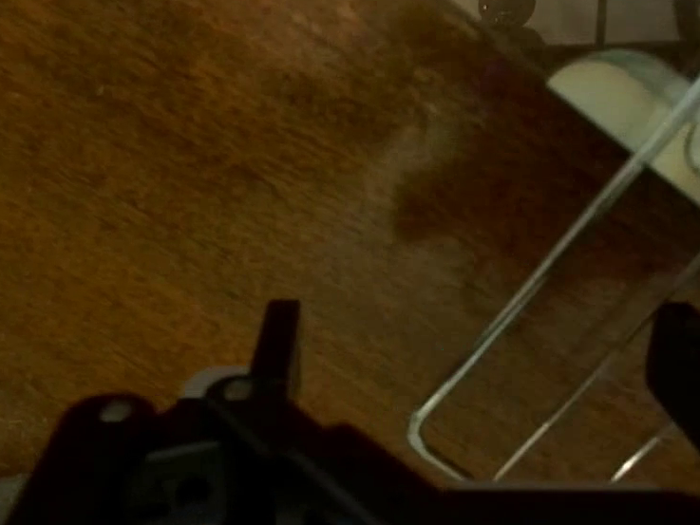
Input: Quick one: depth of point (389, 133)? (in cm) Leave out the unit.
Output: 20.7
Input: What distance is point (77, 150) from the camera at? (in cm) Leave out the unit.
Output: 23.5
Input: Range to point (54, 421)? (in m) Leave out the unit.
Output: 0.271
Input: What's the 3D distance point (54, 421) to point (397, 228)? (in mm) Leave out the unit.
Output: 159
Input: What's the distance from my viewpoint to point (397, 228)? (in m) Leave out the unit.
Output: 0.214
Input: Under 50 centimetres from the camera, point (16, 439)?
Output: yes
